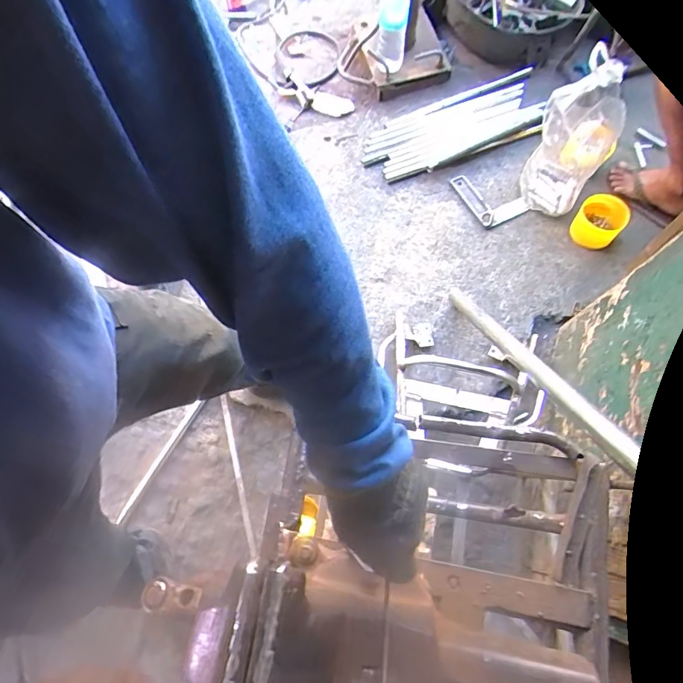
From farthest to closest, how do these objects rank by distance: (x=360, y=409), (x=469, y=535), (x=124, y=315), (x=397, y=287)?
(x=397, y=287)
(x=469, y=535)
(x=124, y=315)
(x=360, y=409)

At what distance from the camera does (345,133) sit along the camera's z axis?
135.9 centimetres

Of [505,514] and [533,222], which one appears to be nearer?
[505,514]

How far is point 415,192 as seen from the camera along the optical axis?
1.28 metres

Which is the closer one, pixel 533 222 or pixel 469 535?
pixel 469 535

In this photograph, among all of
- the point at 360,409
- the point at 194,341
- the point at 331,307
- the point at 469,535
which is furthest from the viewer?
the point at 469,535

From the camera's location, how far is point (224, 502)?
41.79 inches

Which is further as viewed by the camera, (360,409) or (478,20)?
(478,20)

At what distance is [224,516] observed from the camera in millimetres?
1052

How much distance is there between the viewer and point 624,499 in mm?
673

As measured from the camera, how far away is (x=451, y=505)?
556mm

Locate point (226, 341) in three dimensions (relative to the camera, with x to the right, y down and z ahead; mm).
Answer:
(-169, 1, 672)

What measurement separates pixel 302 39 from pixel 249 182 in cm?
152.6

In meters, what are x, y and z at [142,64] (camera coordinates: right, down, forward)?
(-0.063, -0.088, 0.145)

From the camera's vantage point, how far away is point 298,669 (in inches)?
15.03

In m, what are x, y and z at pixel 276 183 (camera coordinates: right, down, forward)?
(-0.029, -0.070, 0.203)

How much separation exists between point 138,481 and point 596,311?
3.654 feet

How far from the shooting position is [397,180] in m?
1.29

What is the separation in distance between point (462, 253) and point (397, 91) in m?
0.56

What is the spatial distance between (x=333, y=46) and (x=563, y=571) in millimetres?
1508

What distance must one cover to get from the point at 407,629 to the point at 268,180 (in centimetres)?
43.3

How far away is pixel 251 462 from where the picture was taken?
1.09 meters

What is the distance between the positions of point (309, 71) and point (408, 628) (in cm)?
150.1
